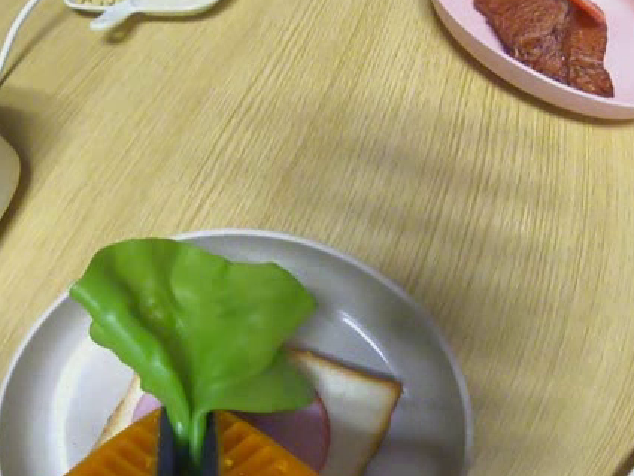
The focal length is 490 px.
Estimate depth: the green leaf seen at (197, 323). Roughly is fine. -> 15 centimeters or so.
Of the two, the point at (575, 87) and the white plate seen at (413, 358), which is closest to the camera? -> The white plate seen at (413, 358) sits closer.
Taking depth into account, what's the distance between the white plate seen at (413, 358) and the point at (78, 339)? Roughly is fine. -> 15 centimeters or so.
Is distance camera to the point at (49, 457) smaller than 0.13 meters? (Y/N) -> N
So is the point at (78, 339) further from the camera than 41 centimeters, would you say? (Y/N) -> N
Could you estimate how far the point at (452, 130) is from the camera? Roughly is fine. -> It's 28 centimeters away.
